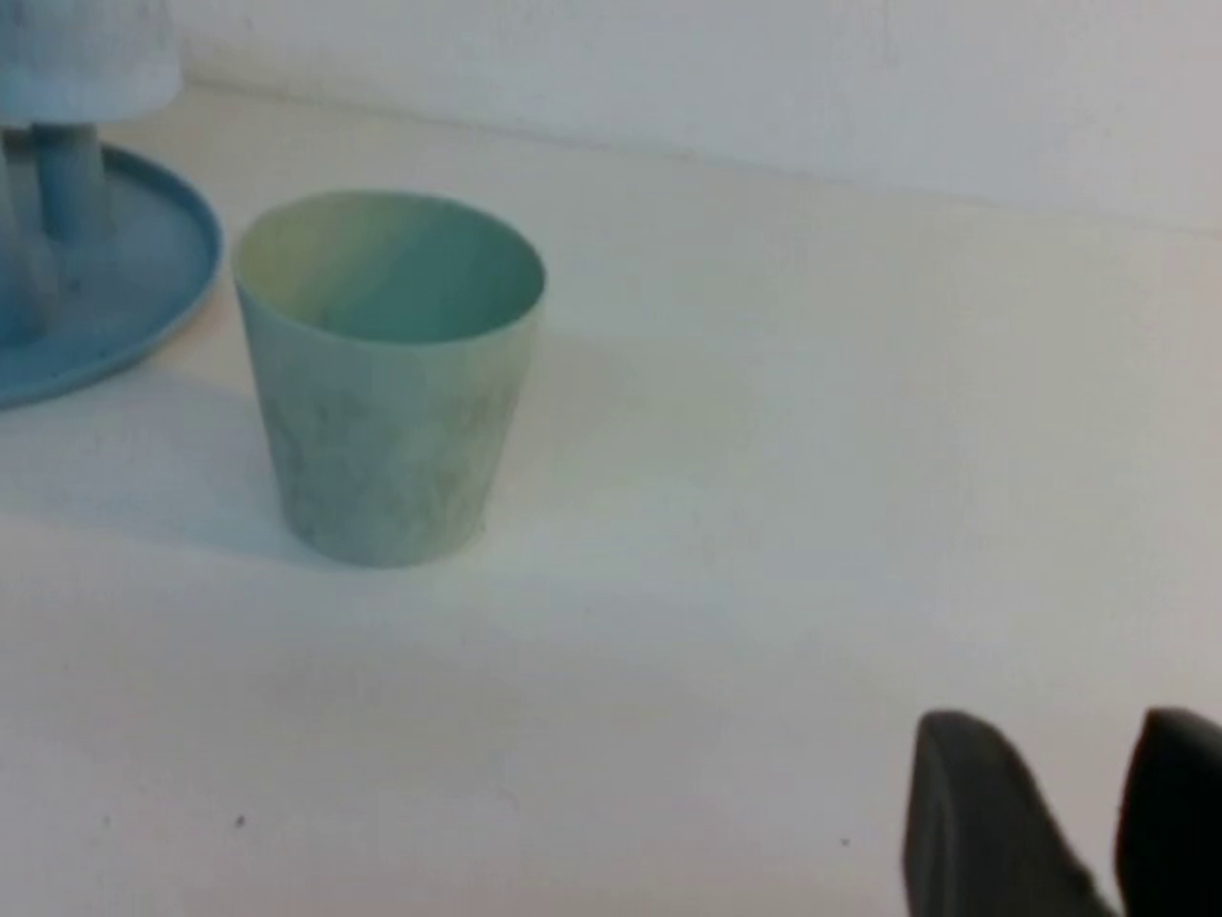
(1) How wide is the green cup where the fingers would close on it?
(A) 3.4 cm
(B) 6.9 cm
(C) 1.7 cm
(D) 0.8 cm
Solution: (B) 6.9 cm
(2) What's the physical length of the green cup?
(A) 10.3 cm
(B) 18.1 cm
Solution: (A) 10.3 cm
